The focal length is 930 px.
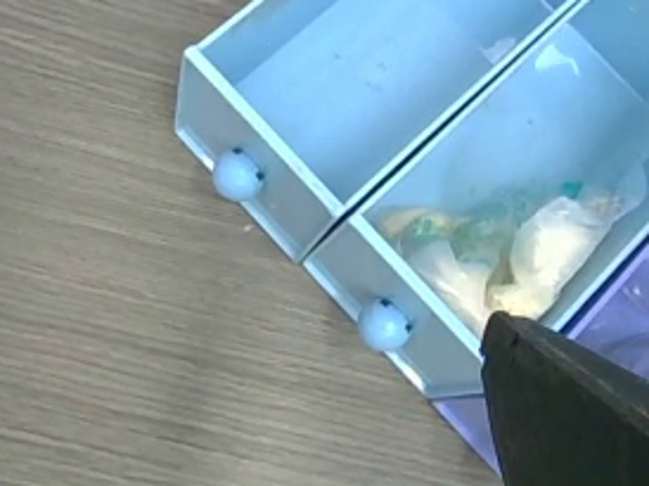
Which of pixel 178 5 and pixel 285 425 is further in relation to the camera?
pixel 178 5

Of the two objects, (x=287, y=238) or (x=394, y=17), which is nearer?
(x=287, y=238)

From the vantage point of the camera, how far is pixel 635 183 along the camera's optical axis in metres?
0.383

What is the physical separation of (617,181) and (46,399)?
251mm

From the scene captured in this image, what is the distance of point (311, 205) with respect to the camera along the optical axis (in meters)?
0.310

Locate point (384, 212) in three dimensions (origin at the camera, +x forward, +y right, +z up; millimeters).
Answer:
(376, 23, 12)

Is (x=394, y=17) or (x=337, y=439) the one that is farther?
(x=394, y=17)

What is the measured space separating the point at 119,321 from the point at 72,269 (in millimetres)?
27

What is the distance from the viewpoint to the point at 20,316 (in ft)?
1.114

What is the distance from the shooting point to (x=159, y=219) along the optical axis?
0.360 meters

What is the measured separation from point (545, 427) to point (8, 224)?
0.267m

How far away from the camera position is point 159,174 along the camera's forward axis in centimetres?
36.3

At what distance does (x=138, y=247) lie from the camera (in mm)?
355

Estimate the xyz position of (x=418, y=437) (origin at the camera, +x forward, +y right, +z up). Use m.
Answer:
(0.366, 0.035, -0.075)

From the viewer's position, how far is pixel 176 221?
361mm

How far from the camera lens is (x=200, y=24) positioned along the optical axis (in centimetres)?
38.0

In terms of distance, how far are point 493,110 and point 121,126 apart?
15.5 centimetres

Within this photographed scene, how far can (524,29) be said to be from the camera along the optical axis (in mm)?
409

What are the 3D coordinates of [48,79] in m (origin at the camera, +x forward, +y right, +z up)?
(0.360, -0.110, 0.065)

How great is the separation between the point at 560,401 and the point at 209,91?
0.688 ft

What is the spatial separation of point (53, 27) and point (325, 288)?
15.1cm
